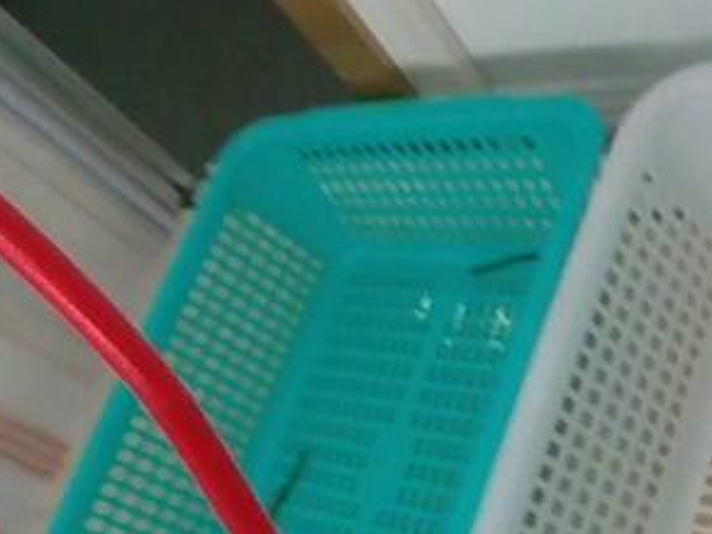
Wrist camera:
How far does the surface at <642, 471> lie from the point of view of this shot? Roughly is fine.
I'd say 17in.
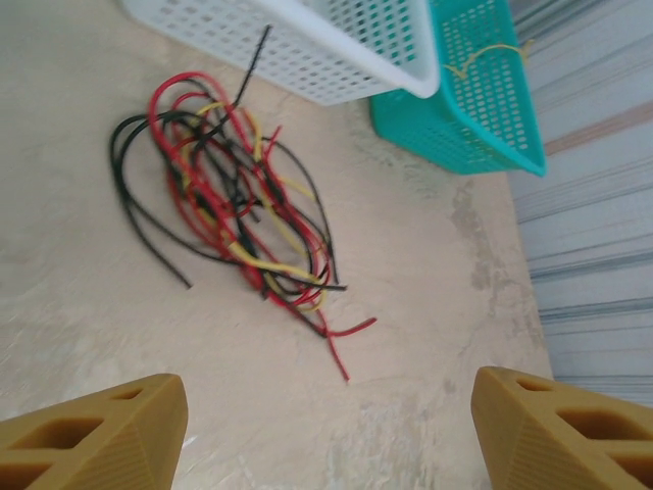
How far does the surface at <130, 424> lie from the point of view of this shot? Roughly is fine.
I'd say 3in.
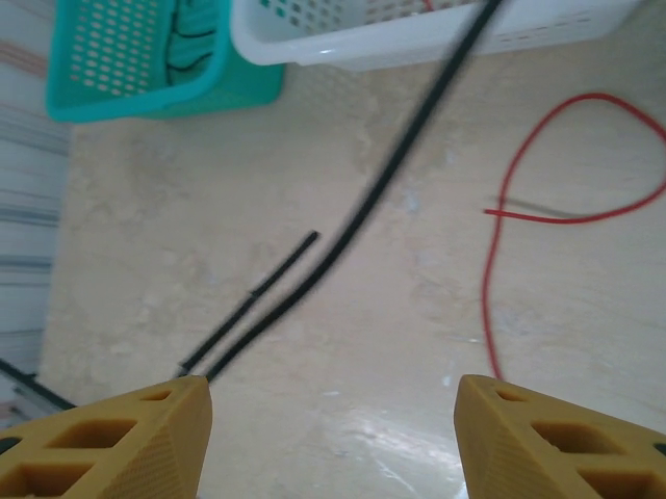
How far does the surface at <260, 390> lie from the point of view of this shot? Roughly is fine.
I'd say 15in.
